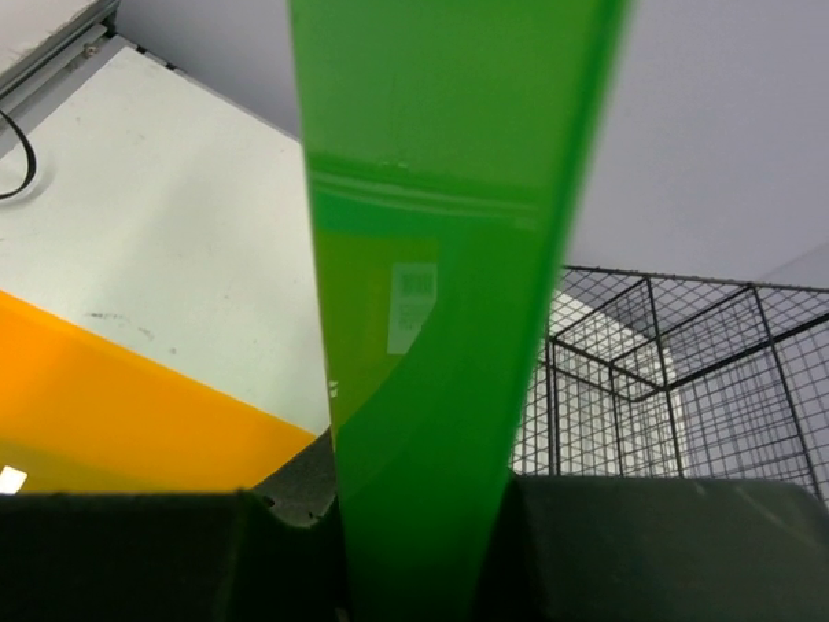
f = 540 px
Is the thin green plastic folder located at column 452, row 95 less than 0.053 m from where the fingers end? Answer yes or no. no
